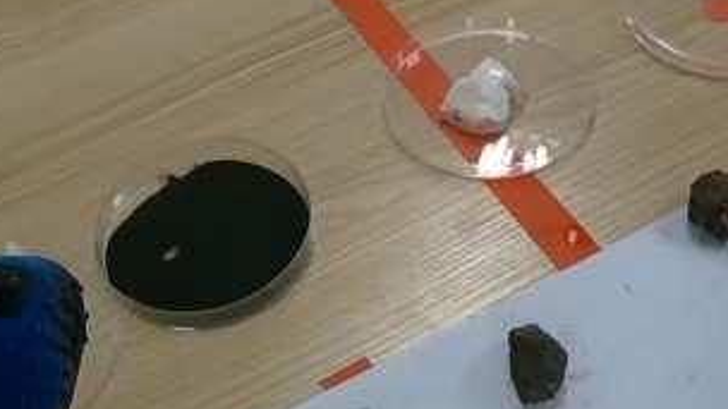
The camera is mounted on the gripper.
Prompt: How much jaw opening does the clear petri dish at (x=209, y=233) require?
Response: 9.2 cm.

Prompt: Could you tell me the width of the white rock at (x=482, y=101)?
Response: 2.8 cm.

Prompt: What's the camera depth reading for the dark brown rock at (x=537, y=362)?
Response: 32.6 cm.

